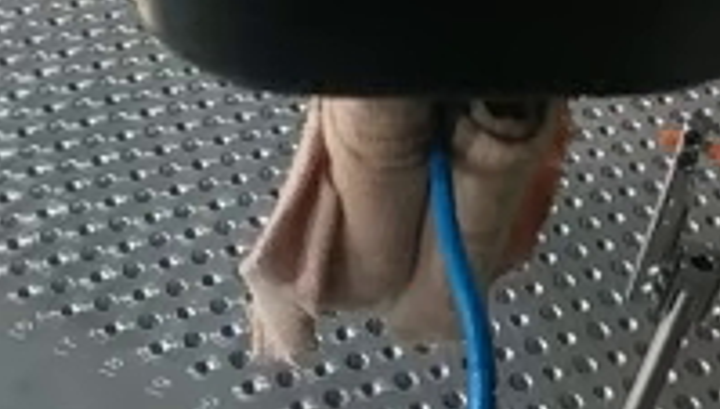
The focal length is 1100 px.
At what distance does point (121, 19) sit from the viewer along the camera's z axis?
0.576m

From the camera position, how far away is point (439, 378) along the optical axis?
42.2 centimetres

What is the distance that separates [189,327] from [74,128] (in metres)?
0.134

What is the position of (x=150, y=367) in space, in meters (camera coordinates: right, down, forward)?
(-0.078, 0.061, 0.409)

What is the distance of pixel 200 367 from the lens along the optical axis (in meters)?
0.415

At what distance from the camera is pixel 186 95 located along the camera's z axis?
0.532 m

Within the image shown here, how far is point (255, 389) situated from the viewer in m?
0.408

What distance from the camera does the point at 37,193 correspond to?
1.560 ft

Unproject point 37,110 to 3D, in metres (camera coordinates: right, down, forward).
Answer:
(-0.151, -0.044, 0.514)

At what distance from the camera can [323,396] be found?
0.407 meters

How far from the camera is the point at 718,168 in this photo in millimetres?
526

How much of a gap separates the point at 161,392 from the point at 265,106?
0.581 ft

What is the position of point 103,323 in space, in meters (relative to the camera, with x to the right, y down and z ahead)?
(-0.099, 0.046, 0.423)

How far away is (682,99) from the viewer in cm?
56.6
